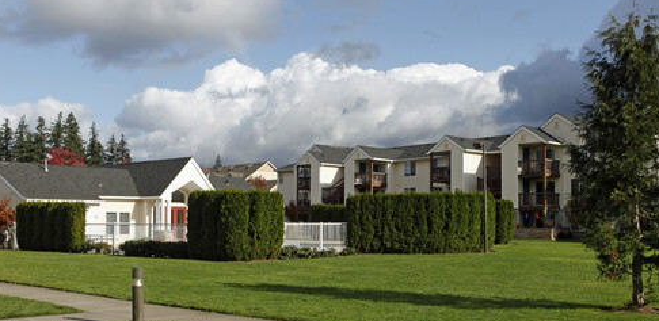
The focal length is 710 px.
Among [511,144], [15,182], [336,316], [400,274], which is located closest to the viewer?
[336,316]

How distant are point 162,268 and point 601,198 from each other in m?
14.5

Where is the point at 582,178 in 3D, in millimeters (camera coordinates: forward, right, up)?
(13992, 4927, -343)

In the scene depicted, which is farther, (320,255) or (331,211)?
(331,211)

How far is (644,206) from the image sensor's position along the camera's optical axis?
13.5m

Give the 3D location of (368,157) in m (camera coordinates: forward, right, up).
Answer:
(67.55, 3.66, 0.26)

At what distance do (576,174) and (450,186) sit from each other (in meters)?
49.0

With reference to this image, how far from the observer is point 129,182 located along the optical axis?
46.1 meters

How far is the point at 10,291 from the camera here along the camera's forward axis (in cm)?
1612

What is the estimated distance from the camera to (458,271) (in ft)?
74.4

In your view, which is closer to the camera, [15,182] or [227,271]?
[227,271]

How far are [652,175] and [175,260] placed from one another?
19141 mm

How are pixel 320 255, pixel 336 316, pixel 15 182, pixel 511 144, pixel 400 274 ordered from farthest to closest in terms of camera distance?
1. pixel 511 144
2. pixel 15 182
3. pixel 320 255
4. pixel 400 274
5. pixel 336 316

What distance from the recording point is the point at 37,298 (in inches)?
583

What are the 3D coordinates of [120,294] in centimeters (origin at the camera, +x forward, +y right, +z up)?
(1547, -462, -296)

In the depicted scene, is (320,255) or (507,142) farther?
(507,142)

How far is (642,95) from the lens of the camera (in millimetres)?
13465

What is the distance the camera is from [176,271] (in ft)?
72.5

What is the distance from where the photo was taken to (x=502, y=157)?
60.4 meters

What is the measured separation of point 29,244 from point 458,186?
121ft

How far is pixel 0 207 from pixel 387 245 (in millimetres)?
20851

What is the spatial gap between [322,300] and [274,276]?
6161 mm

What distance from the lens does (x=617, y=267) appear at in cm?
1343
